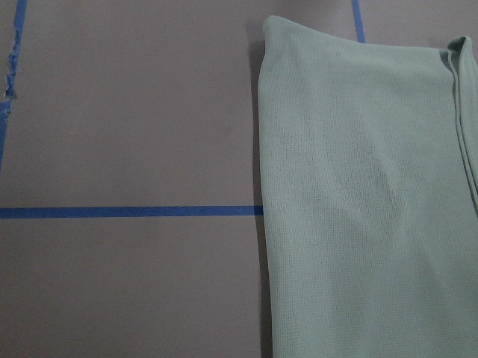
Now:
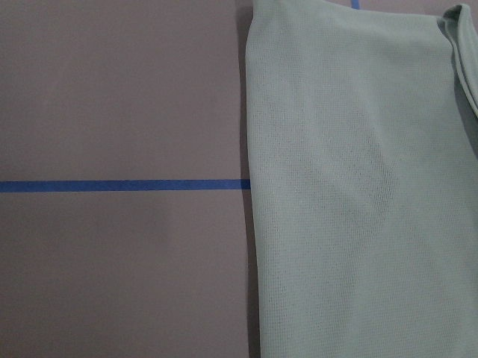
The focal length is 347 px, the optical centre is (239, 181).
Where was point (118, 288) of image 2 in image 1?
[139, 309]
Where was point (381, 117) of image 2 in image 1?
[386, 146]
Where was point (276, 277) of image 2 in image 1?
[288, 299]
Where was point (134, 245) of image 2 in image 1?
[155, 268]
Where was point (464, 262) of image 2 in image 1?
[468, 286]
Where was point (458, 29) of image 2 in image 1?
[460, 60]
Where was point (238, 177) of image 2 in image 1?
[251, 203]
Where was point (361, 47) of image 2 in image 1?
[367, 79]
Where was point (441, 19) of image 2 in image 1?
[445, 50]
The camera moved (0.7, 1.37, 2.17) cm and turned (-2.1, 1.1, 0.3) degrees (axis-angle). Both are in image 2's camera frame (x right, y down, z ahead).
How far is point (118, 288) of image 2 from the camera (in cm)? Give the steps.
Same point in image 1: (139, 309)
Lens distortion: small
With the camera's turn undone = (139, 309) rotated by (2.1, -1.1, -0.3) degrees = (134, 296)
Shift in x = 134 - 118 = 16 px
Pixels from centre = 134 - 239 = -105 px
Depth = (focal length · move right - pixels from centre · move ahead) / shift = (347 · 0.7 - (-105) · 2.17) / 16 = (242.9 - (-227.85)) / 16 = 470.75 / 16 = 29.4 cm
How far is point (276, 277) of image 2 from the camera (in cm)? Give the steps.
Same point in image 1: (288, 299)
Lens distortion: small
With the camera's turn undone = (288, 299) rotated by (2.1, -1.1, -0.3) degrees = (281, 284)
Shift in y = 284 - 277 = 7 px, too small to triangulate
Depth by eye ≈ 31.3 cm
